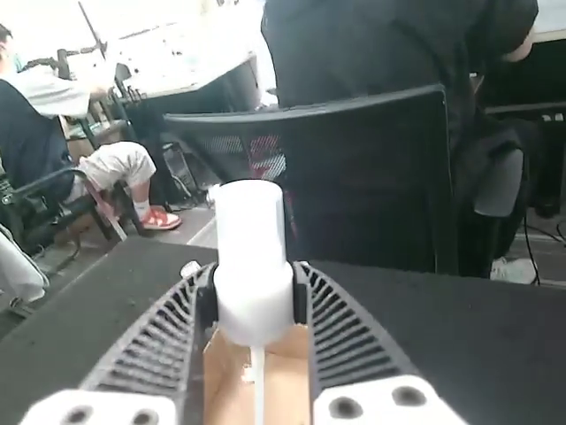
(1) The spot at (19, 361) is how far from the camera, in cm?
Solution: About 51.1 cm.
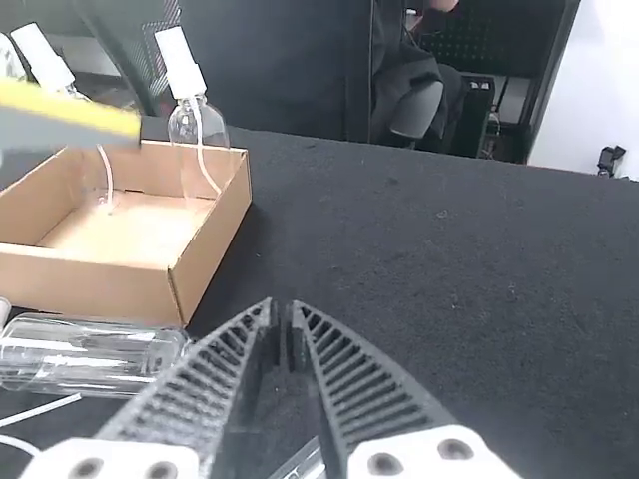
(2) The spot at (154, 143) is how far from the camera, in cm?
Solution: About 35.9 cm.
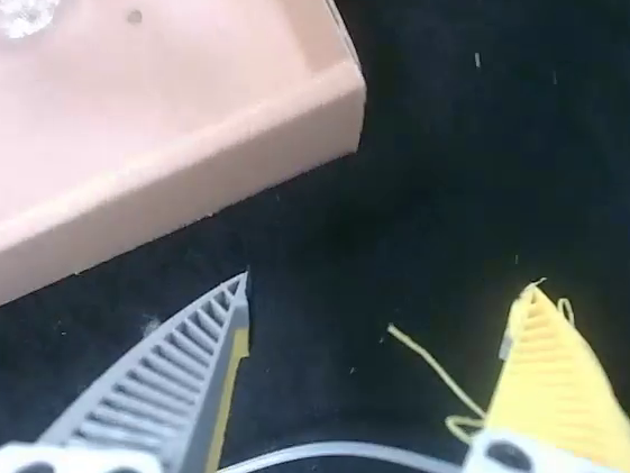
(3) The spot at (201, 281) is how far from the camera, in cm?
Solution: About 20.5 cm.
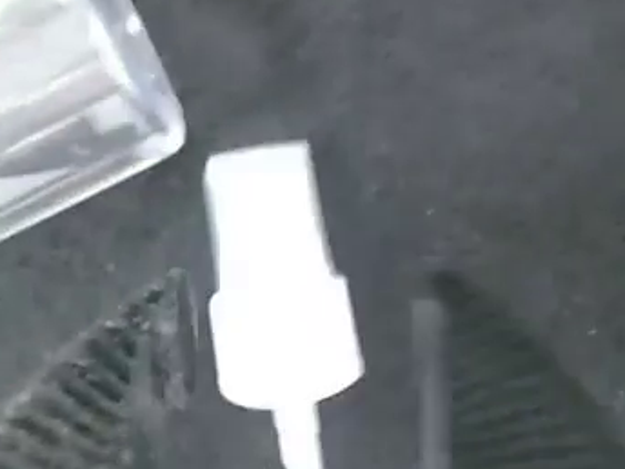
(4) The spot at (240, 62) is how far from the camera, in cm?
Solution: About 14.2 cm.
